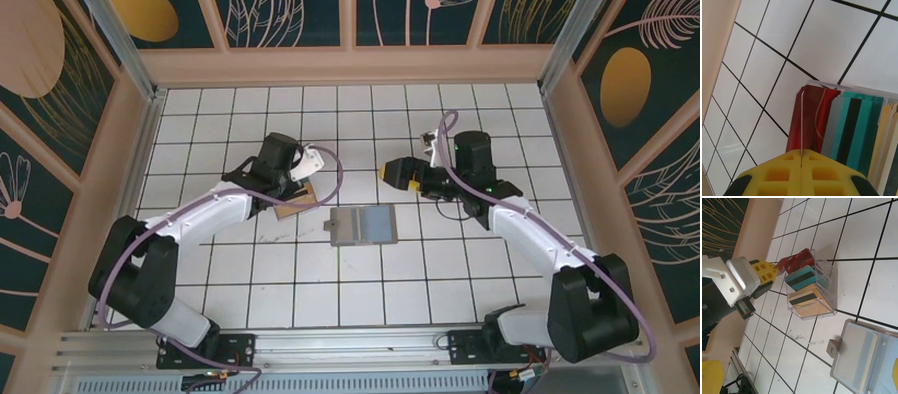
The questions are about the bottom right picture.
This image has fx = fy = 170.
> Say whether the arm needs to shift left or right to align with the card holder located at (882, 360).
right
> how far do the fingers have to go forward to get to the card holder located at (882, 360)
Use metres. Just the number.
0.106
